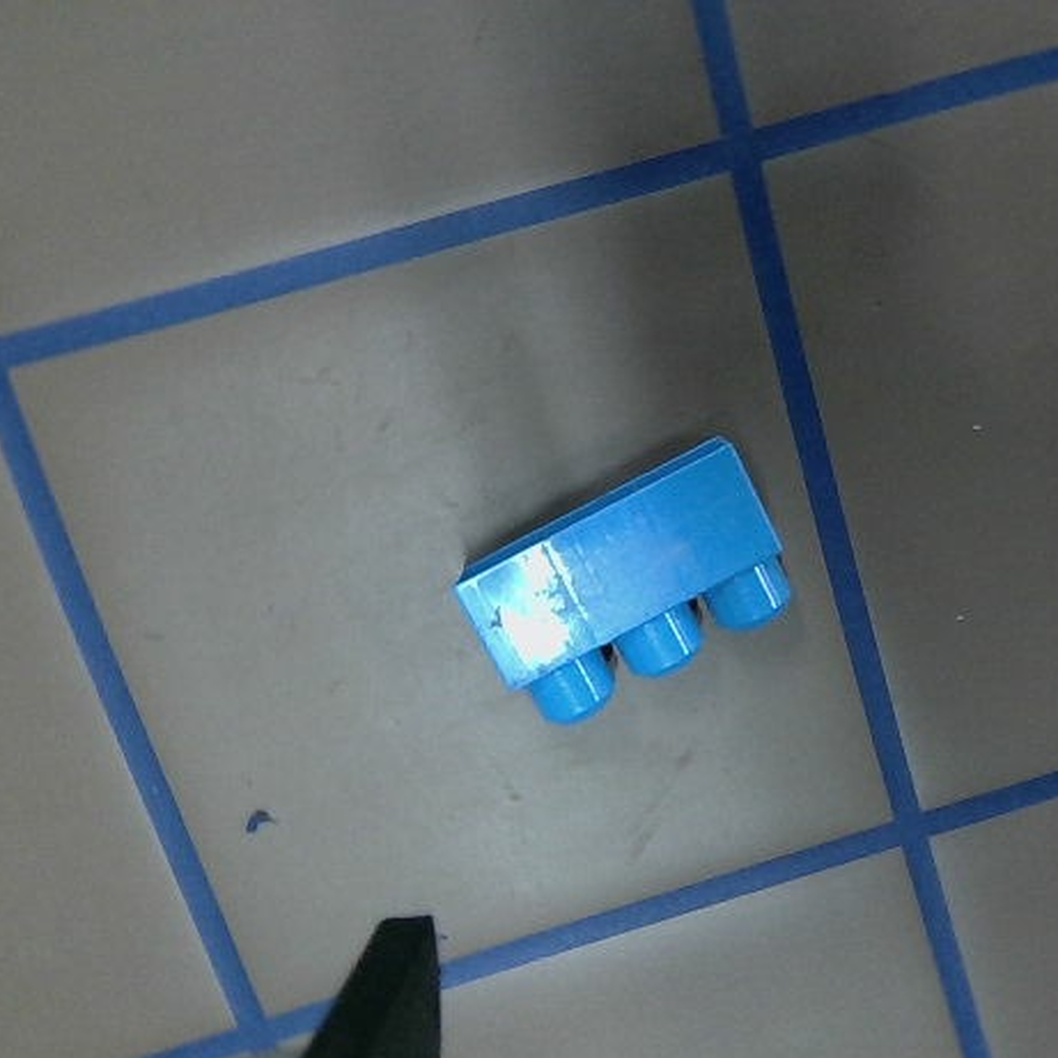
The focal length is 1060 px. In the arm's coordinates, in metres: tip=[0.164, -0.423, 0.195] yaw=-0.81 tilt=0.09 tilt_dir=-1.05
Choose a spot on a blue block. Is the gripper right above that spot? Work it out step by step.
Blue block: pixel (616, 572)
Spot straight below the gripper: (679, 662)
Offset right in the image ≈ -0.019 m
Offset up in the image ≈ 0.031 m
Image right, in the arm's axes = (cos(yaw), sin(yaw)) = (cos(-0.81), sin(-0.81)) = (0.689, -0.724)
Image up, in the arm's axes = (-sin(yaw), cos(yaw)) = (0.724, 0.689)
Move = offset right × image right + offset up × image up = -0.019 × (0.689, -0.724) + 0.031 × (0.724, 0.689) = (0.009, 0.035) m
Target = tip + move = (0.164, -0.423) + (0.009, 0.035) = (0.173, -0.388) m
Length of the move = √(0.009² + 0.035²) = 0.036 m
Lined up (within 0.02 m)? 0.036 ≥ 0.02, so no
